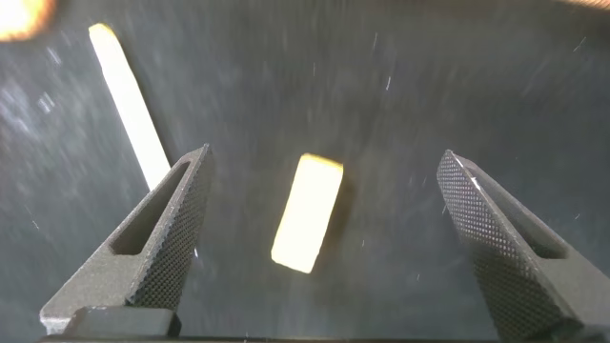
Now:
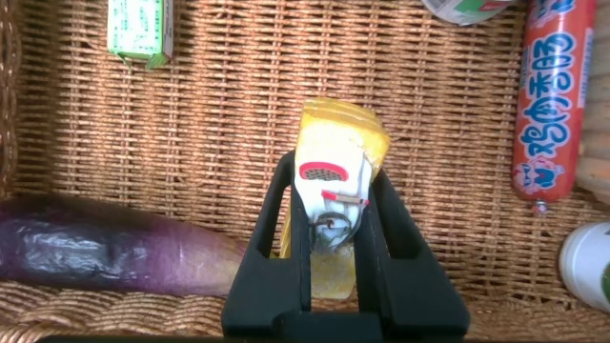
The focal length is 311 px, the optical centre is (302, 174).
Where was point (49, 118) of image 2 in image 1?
out of view
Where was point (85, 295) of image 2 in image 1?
out of view
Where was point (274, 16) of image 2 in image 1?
out of view
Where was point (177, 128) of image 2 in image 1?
out of view
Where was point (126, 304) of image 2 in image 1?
out of view
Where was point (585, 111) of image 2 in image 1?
out of view
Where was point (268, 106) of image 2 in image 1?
out of view
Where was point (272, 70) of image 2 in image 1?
out of view
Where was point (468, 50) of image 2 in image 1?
out of view
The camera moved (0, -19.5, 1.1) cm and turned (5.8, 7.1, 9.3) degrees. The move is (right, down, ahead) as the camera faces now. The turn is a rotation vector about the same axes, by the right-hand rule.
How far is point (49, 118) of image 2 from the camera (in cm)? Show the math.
Match in image 1: out of view, so can't triangulate
Depth ≈ 18.2 cm
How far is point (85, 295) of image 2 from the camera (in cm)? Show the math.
Match in image 1: out of view, so can't triangulate
Depth ≈ 15.5 cm
